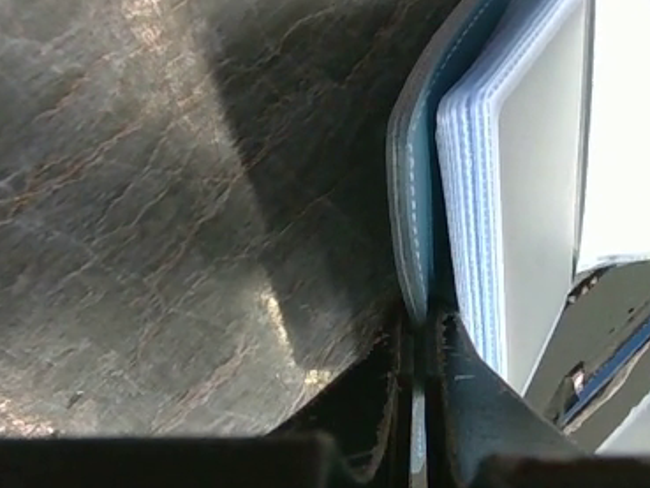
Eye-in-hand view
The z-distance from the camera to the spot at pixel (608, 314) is two hundred fifty-six millimetres.
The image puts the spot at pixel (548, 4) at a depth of one hundred twenty-four millimetres.
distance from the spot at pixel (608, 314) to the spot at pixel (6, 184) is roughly two hundred nineteen millimetres
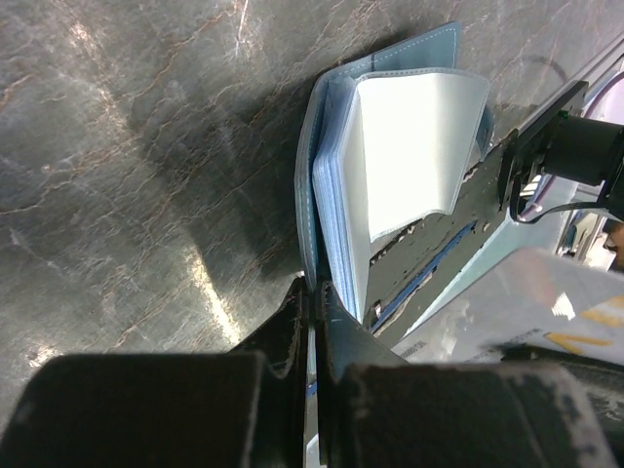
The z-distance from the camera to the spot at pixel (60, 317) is one hundred seventeen millimetres.
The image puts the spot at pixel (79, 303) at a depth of one hundred twenty millimetres.
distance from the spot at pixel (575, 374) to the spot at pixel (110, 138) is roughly one hundred thirty-eight millimetres
